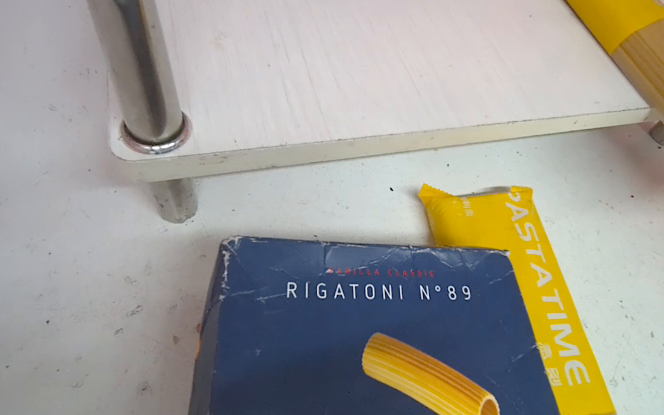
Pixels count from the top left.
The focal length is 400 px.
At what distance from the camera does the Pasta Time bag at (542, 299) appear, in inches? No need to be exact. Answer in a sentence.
Measured from the camera, the Pasta Time bag at (542, 299) is 9 inches away.
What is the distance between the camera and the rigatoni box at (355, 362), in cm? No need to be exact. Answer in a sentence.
Along the camera's viewing axis, the rigatoni box at (355, 362) is 16 centimetres out.
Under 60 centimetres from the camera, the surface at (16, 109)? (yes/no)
yes
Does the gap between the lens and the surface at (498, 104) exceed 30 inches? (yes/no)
no
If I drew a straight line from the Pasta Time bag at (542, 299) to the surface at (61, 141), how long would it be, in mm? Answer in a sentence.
Measured point to point, the Pasta Time bag at (542, 299) and the surface at (61, 141) are 314 millimetres apart.
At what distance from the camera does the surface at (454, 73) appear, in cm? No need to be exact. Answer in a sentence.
The estimated depth of the surface at (454, 73) from the camera is 28 centimetres.
